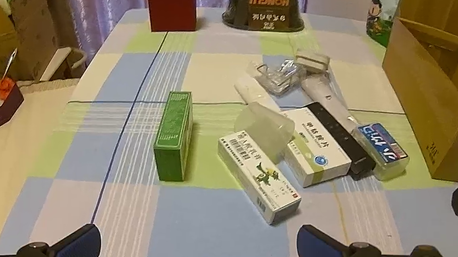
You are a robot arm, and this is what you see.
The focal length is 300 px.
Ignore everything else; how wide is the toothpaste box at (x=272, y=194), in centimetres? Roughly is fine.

approx. 4 cm

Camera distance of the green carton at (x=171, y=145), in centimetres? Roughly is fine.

approx. 33 cm

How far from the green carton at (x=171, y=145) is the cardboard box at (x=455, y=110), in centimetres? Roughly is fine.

approx. 38 cm

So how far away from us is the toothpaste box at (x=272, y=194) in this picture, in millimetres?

approx. 313 mm

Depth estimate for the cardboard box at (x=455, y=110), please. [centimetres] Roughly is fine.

approx. 29 cm

